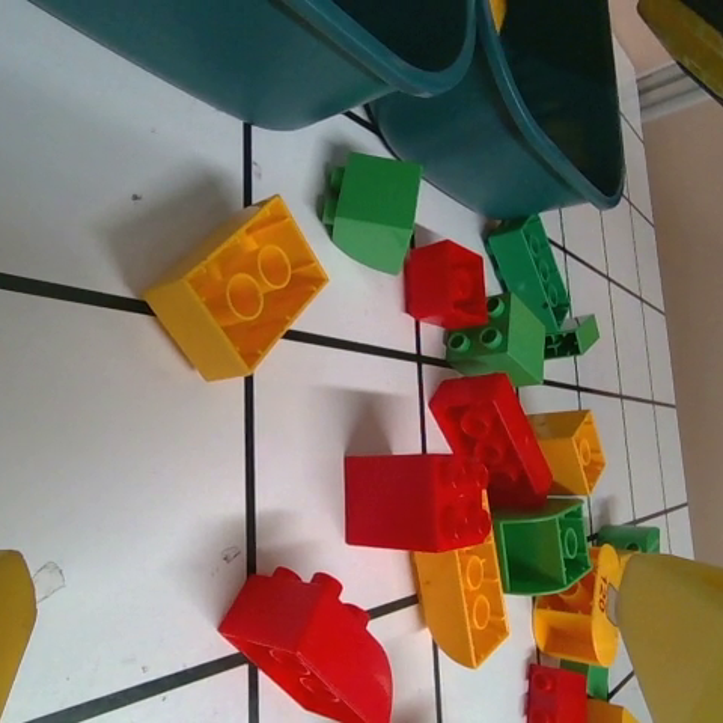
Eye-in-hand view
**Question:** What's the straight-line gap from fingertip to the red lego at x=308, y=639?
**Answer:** Something like 2.7 in.

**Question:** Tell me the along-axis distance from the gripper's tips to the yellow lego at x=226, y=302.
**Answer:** 3.2 in more.

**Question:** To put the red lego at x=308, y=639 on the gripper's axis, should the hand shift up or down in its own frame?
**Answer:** You'd move down.

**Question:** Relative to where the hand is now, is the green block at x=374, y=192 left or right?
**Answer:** My answer: right.

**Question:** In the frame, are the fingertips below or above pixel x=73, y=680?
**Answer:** In the frame, the fingertips are above pixel x=73, y=680.

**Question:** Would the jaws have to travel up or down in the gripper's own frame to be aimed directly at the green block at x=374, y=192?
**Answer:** Move the gripper up.

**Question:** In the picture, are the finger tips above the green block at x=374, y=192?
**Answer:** No.

